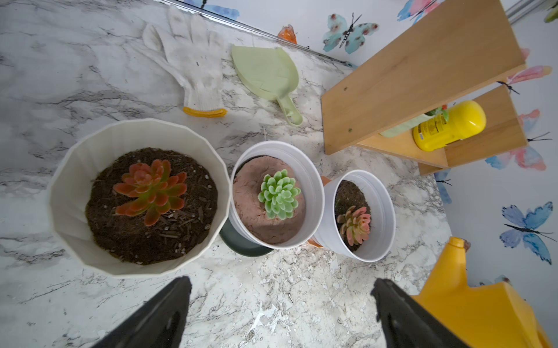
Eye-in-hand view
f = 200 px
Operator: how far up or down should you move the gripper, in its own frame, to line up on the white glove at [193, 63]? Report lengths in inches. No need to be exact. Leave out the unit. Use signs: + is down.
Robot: -4
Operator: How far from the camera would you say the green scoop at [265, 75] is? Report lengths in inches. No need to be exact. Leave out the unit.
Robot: 17
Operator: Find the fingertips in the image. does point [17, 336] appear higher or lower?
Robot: lower
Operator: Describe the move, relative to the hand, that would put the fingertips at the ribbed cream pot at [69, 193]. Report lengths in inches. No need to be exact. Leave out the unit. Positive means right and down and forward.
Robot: [-7, 0, 3]
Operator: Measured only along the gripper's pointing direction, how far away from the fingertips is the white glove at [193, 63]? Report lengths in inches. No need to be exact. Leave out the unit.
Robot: 14
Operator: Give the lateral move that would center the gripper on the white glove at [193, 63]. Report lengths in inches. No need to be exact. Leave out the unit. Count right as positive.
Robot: -6
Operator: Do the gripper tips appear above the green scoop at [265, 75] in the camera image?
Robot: no
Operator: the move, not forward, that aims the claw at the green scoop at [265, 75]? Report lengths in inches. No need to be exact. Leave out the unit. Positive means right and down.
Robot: [-1, -3]
